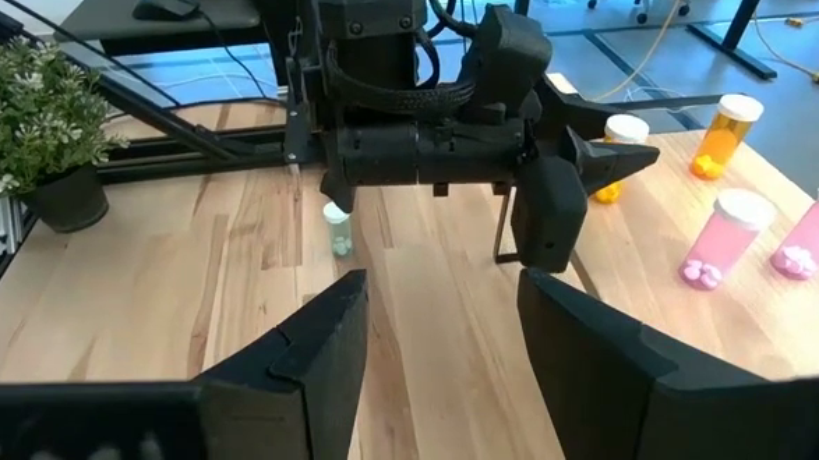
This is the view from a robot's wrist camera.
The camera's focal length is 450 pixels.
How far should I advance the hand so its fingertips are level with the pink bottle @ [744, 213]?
12.6 cm more.
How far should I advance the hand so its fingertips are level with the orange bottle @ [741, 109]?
22.5 cm more.
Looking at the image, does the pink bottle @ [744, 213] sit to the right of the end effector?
yes
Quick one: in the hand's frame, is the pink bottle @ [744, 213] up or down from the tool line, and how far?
It's 3.1 cm down in the gripper's frame.
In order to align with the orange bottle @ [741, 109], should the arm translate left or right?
For the orange bottle @ [741, 109], it's right.
